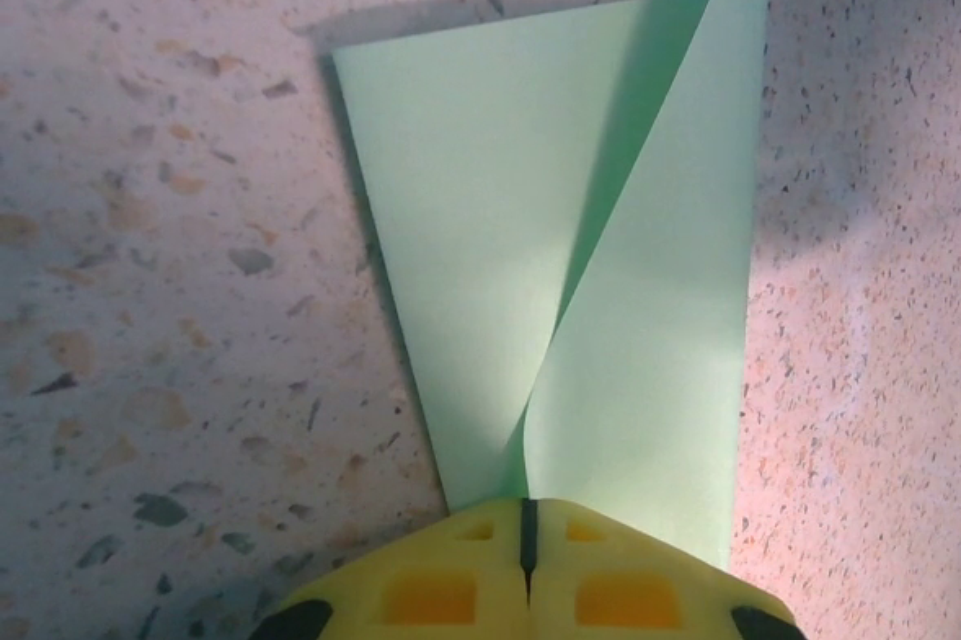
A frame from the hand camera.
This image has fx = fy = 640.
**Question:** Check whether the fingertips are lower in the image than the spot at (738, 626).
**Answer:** No.

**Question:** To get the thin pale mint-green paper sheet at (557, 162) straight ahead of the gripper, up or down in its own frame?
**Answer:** Up.

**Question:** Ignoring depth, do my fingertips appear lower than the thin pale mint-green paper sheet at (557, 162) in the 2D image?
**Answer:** Yes.

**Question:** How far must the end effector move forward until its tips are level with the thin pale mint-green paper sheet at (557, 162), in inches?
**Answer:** Approximately 0.9 in.

